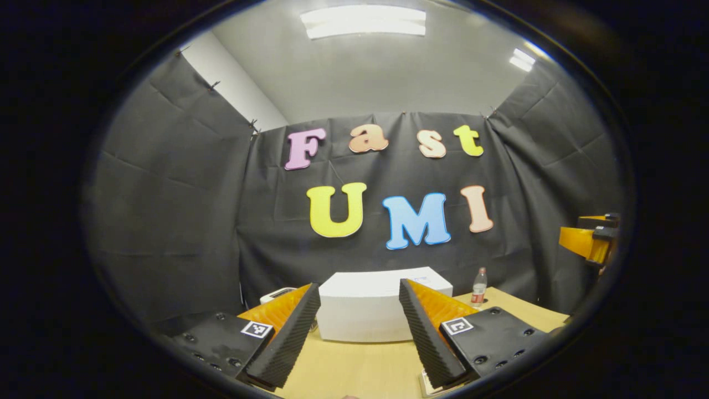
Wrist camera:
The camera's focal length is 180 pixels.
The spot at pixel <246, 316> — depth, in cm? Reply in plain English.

The spot at pixel <246, 316> has a depth from the camera of 7.3 cm.

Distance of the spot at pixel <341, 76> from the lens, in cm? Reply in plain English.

The distance from the camera to the spot at pixel <341, 76> is 176.5 cm.

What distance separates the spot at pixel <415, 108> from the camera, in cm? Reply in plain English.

Measured from the camera, the spot at pixel <415, 108> is 219.8 cm away.

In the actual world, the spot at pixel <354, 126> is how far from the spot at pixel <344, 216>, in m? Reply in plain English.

The distance separating the spot at pixel <354, 126> and the spot at pixel <344, 216> is roughly 0.733 m.

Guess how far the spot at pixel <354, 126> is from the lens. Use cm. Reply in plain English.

The distance between the lens and the spot at pixel <354, 126> is 115.3 cm.

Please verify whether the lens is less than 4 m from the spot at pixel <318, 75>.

Yes.

